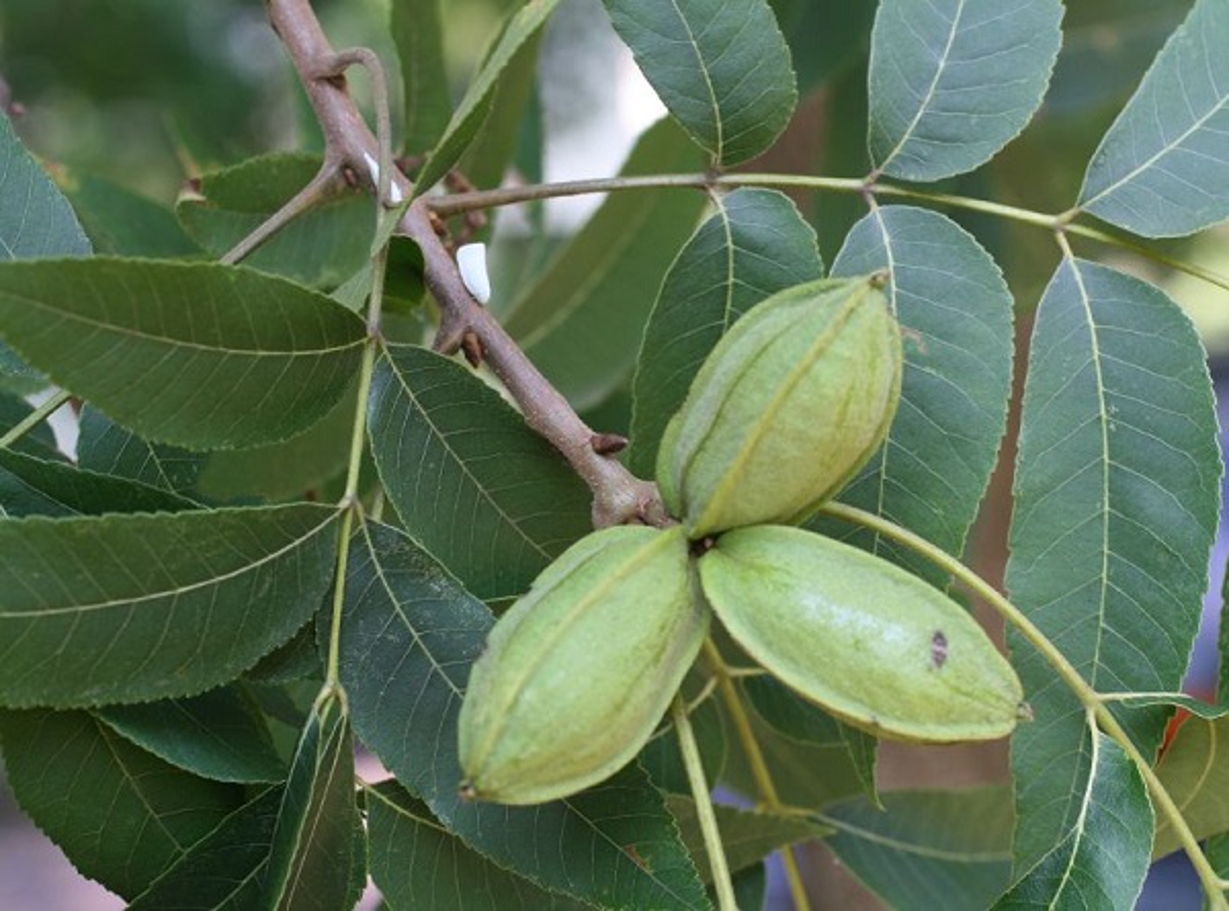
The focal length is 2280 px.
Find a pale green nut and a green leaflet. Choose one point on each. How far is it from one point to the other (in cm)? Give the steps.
Pale green nut: pixel (863, 637), depth ≈ 28.6 cm
Green leaflet: pixel (1107, 525), depth ≈ 34.3 cm
Offset across the image ≈ 4.5 cm
Depth offset = 34.3 - 28.6 = 5.7 cm
Straight-line distance = √(offset across the image² + depth offset²) = √(4.5² + 5.7²) = 7.3 cm
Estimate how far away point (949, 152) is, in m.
0.363
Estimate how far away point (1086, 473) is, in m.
0.344
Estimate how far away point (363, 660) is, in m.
0.323
